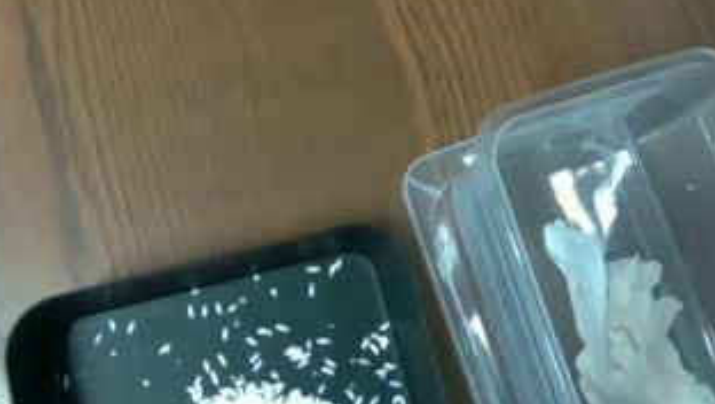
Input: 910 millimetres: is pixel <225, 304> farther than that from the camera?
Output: No
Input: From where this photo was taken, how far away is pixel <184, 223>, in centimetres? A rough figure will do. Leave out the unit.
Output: 39
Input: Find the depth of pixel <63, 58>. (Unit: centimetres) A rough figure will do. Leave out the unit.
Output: 39
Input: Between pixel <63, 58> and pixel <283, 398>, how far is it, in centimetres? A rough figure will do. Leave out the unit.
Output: 21
